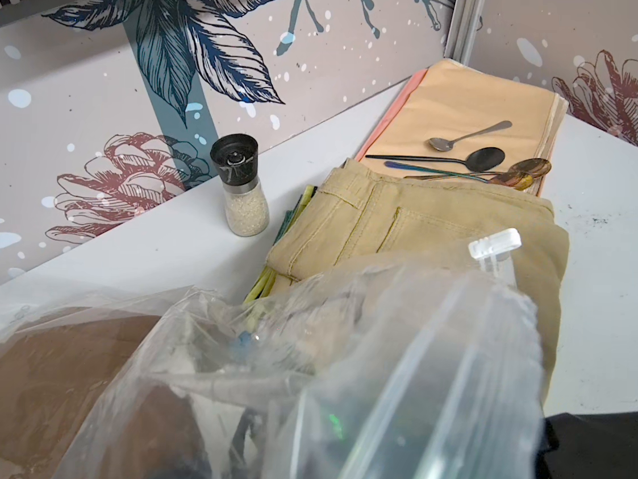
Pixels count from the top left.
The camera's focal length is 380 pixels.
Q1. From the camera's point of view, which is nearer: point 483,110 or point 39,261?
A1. Point 39,261.

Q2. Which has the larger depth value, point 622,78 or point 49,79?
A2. Point 622,78.

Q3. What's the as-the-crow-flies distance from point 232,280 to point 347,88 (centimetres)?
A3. 46.9 centimetres.

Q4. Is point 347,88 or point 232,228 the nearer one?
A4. Point 232,228.

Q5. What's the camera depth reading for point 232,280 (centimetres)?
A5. 51.4 centimetres.

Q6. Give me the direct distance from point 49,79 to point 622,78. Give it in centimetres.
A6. 88.1 centimetres.

